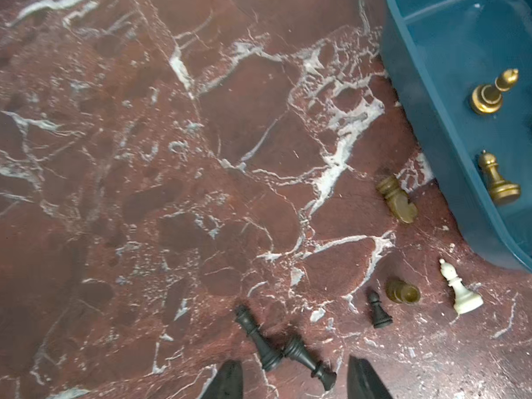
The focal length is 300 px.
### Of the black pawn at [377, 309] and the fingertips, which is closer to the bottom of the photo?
The fingertips are closer to the bottom edge than the black pawn at [377, 309].

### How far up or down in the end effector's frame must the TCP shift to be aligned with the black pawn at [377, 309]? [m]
It's 0.079 m down.

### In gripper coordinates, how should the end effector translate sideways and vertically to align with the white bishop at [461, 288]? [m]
You'd move 0.125 m right and 0.065 m down.

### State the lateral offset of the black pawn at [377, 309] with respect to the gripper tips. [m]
Around 0.063 m right.

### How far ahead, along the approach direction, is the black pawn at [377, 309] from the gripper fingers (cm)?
Around 10.2 cm to go.

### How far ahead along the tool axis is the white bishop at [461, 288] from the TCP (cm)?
Still 10.8 cm.

